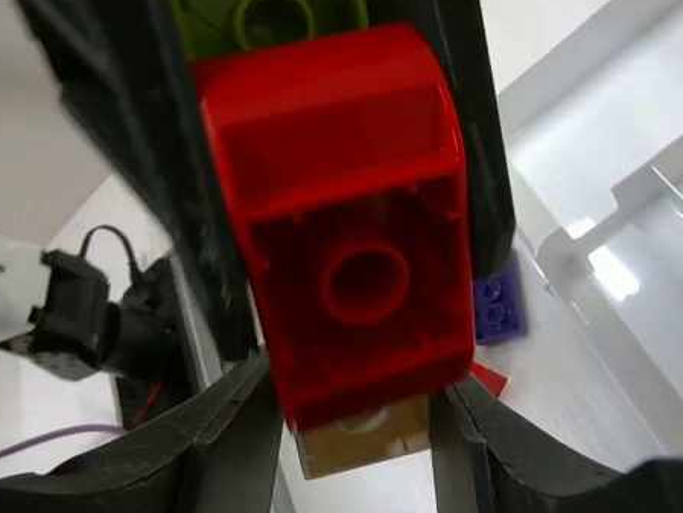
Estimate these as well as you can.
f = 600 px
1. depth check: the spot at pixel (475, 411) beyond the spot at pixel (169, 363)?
no
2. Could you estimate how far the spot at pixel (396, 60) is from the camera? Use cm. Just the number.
7.9
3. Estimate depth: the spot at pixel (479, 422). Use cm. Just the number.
9.1
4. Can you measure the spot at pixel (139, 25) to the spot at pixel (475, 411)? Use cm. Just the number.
7.4
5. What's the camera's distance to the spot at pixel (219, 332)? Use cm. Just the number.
8.1
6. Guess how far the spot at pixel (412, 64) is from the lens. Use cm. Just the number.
7.9
